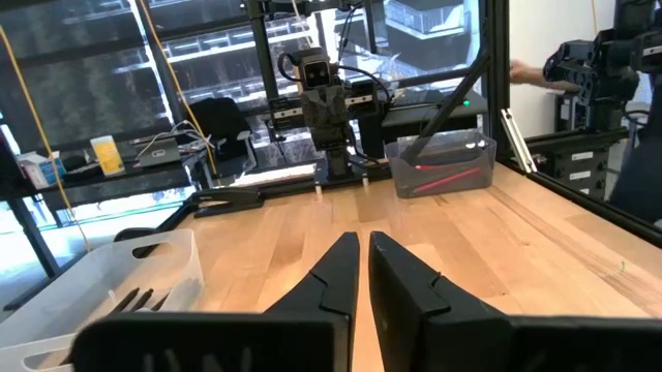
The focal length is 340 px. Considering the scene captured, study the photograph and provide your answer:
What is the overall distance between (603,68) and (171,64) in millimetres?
3170

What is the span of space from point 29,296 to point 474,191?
9.968 feet

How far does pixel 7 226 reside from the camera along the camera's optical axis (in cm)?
275.9

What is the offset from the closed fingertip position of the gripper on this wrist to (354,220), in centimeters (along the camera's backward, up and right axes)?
(-47.8, -3.5, 2.5)

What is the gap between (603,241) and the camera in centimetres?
40.4

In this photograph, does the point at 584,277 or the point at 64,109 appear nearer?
the point at 584,277

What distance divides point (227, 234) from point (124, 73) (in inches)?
121.28

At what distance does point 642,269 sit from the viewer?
1.142 ft

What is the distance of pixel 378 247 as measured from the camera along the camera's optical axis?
0.089m

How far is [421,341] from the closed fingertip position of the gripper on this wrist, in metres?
0.053

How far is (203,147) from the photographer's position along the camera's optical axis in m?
2.118

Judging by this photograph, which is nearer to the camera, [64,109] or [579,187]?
[579,187]

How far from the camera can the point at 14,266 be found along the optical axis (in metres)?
2.857

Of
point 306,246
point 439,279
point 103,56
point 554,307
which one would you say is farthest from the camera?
point 103,56

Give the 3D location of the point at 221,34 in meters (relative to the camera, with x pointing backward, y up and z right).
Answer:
(-2.913, 1.357, -0.983)

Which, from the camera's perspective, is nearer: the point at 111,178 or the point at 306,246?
the point at 306,246

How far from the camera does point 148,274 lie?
48.6 centimetres

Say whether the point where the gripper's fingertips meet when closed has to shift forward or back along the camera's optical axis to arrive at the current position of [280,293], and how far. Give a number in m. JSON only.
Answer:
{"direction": "forward", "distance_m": 0.312}

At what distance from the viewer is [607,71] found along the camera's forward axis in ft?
2.188

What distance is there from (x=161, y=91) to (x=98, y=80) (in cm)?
55.2

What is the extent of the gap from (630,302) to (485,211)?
235 mm

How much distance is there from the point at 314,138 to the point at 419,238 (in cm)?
33.9

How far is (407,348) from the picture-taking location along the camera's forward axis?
2.58 inches

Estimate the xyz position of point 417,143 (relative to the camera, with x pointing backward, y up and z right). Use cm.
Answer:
(-68.8, 9.6, 17.1)

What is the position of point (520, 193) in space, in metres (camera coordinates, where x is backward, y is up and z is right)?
(-0.570, -0.007, 0.319)

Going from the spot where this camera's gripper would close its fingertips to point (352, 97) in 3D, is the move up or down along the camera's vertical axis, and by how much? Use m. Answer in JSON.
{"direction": "up", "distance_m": 0.182}

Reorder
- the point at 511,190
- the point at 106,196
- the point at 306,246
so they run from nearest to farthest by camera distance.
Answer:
the point at 306,246 < the point at 511,190 < the point at 106,196
